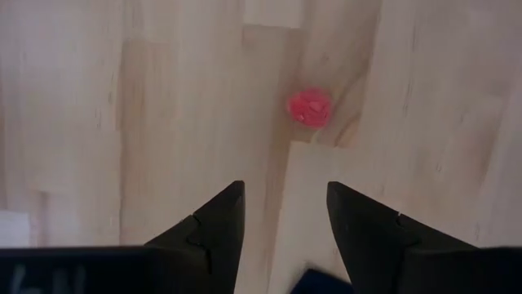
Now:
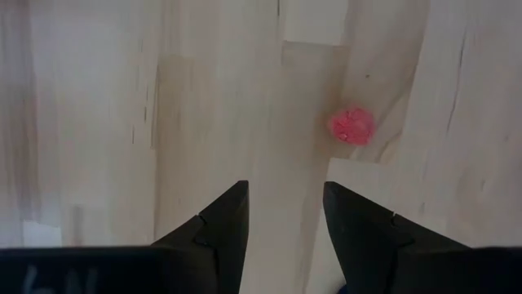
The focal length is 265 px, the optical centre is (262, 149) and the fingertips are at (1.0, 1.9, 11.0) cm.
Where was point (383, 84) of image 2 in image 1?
[340, 66]
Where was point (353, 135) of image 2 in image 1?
[312, 117]
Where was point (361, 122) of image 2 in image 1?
[320, 104]
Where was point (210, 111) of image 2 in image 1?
[173, 95]
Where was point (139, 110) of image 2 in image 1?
[104, 95]
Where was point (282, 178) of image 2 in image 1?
[244, 161]
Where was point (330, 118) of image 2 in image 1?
[288, 100]
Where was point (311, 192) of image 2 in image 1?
[272, 174]
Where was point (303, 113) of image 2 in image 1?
[263, 96]
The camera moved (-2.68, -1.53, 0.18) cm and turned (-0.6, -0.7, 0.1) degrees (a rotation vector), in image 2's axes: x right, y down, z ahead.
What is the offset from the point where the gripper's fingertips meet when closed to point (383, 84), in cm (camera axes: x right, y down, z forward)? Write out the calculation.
In image 1: (340, 66)
Lens distortion: small
With the camera's turn undone = (340, 66) rotated by (0.6, 0.7, -0.1) degrees = (344, 62)
Disparity in x = 344 − 383 = -39 px
Pixels from centre = 344 − 262 = 82 px
Depth = (focal length × move right − pixels from centre × move ahead) / disparity = (265 × (-2.68) − 82 × 0.18) / (-39) = (-710.2 − 14.76) / (-39) = -724.96 / (-39) = 18.6 cm
Right of the camera = (x − centre x) × depth / focal length = (383 − 262) × 18.6 / 265 = 8.5 cm
Down from the camera = (y − centre y) × depth / focal length = (84 − 149) × 18.6 / 265 = -4.6 cm
Offset = (right, down, depth) − fingertips = (8.5, -4.6, 18.6) − (1.0, 1.9, 11.0) = (7.5, -6.5, 7.6) cm
Between the fingers? no
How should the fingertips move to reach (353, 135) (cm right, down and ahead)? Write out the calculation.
In image 1: (312, 117)
Lens distortion: small
With the camera's turn undone = (312, 117) rotated by (0.6, 0.7, -0.1) degrees = (315, 114)
Disparity in x = 315 − 353 = -38 px
Pixels from centre = 315 − 262 = 53 px
Depth = (focal length × move right − pixels from centre × move ahead) / disparity = (265 × (-2.68) − 53 × 0.18) / (-38) = (-710.2 − 9.54) / (-38) = -719.74 / (-38) = 18.9 cm
Right of the camera = (x − centre x) × depth / focal length = (353 − 262) × 18.9 / 265 = 6.5 cm
Down from the camera = (y − centre y) × depth / focal length = (135 − 149) × 18.9 / 265 = -1.0 cm
Offset = (right, down, depth) − fingertips = (6.5, -1.0, 18.9) − (1.0, 1.9, 11.0) = (5.5, -2.9, 7.9) cm
Between the fingers? no
